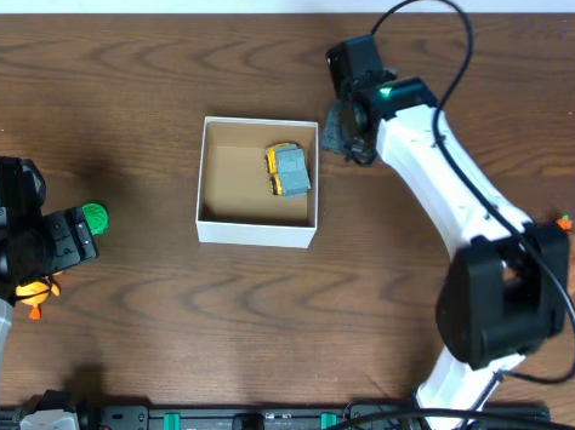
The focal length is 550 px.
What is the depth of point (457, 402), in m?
0.60
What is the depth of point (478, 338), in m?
0.48
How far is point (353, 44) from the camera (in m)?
0.66
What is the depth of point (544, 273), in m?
0.46
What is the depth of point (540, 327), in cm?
48.5
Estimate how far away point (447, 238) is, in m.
0.52
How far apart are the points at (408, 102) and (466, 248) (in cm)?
19.5
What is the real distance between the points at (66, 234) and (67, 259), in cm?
2.9
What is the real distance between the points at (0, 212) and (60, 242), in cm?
12.8
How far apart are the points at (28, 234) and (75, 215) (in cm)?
8.9
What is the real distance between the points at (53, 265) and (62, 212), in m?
0.06
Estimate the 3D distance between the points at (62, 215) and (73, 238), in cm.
2.9
